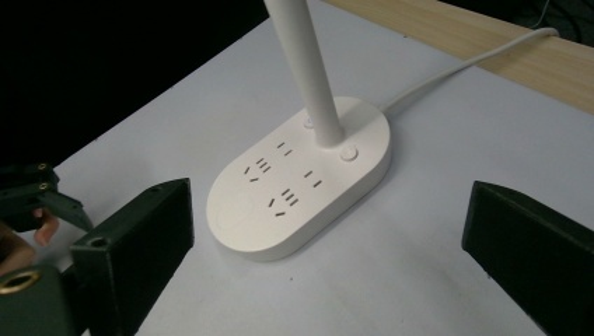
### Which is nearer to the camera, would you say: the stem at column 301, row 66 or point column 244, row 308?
Between the stem at column 301, row 66 and point column 244, row 308, the lens is nearest to the stem at column 301, row 66.

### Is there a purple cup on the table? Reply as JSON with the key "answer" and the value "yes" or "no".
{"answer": "no"}

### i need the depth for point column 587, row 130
The camera depth at point column 587, row 130 is 9.2 in.

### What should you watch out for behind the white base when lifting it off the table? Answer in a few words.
The attached cable; avoid pulling it

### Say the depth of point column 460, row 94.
The distance between the camera and point column 460, row 94 comes out to 11.4 in.

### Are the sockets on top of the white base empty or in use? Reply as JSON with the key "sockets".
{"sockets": "empty"}

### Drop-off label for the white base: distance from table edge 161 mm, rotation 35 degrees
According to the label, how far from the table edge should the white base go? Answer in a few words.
161 mm

